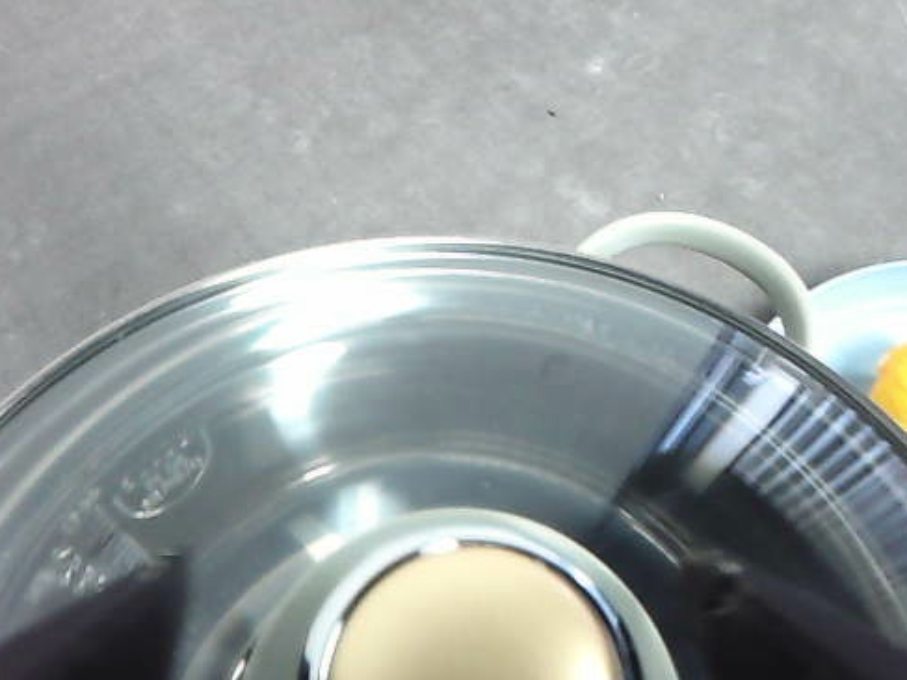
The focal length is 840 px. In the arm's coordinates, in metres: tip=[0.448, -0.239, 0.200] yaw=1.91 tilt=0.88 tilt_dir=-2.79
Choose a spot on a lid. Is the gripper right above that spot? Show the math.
Lid: at (584, 426)
Where the gripper would land: (438, 570)
Gap right in the picture ≈ 0.037 m
Gap up in the picture ≈ 0.060 m
Picture right, in the arm's axes = (cos(yaw), sin(yaw)) = (cos(1.91), sin(1.91)) = (-0.333, 0.943)
Picture up, in the arm's axes = (-sin(yaw), cos(yaw)) = (-0.943, -0.333)
Move = gap right × picture right + gap up × picture up = 0.037 × (-0.333, 0.943) + 0.060 × (-0.943, -0.333) = (-0.069, 0.015) m
Goal = tip + move = (0.448, -0.239) + (-0.069, 0.015) = (0.379, -0.224) m
Distance to move = √((-0.069)² + 0.015²) = 0.071 m
Lined up (within 0.02 m)? 0.071 ≥ 0.02, so no
